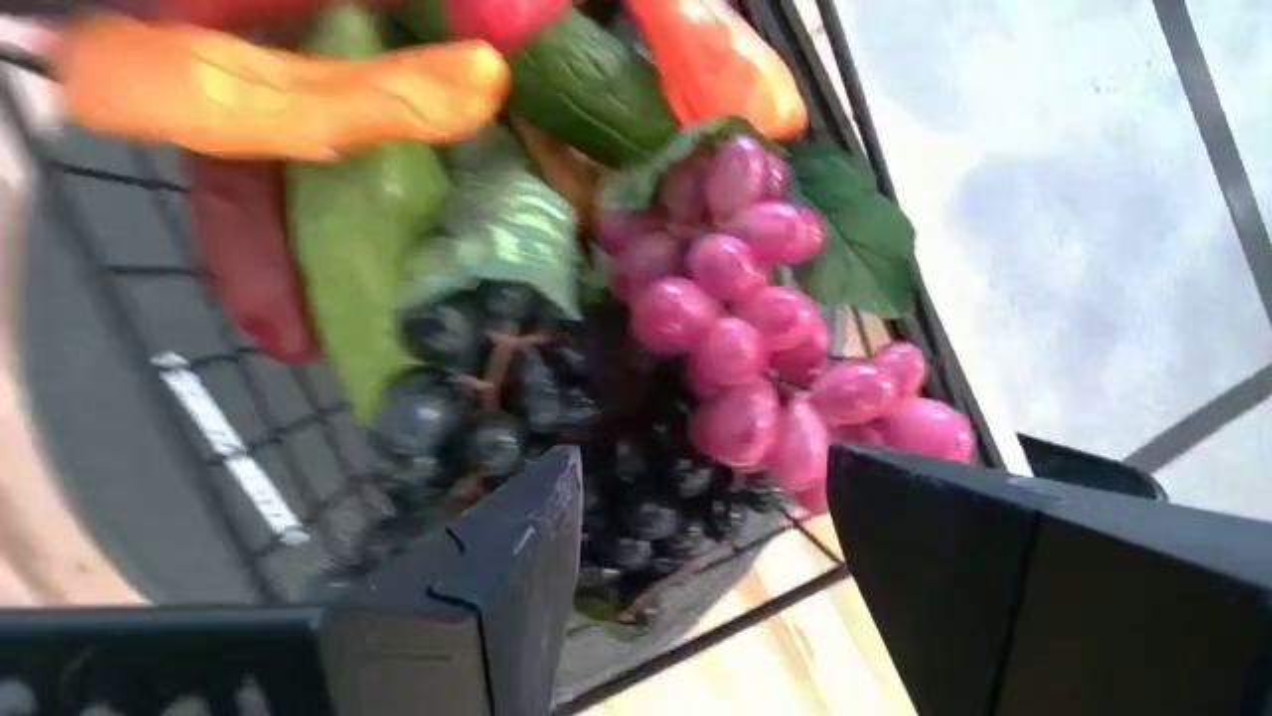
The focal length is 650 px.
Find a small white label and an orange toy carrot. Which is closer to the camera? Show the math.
Small white label: at (179, 376), depth: about 28.0 cm
Orange toy carrot: at (726, 78), depth: about 19.9 cm
Compare the depths: 19.9 < 28.0
Closer: orange toy carrot
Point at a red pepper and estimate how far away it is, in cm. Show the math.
Pixel: (235, 187)
Opposite edges: (204, 266), (288, 250)
Size in the image = sqrt((288 - 204)^2 + (266 - 250)^2) = 86 px
Real size: about 2.6 cm
Depth = focal length * real size / size in the image = 650 * 2.6 / 86 = 19.7 cm
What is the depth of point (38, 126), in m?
0.26
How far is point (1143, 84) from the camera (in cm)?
133.4
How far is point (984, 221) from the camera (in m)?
1.29
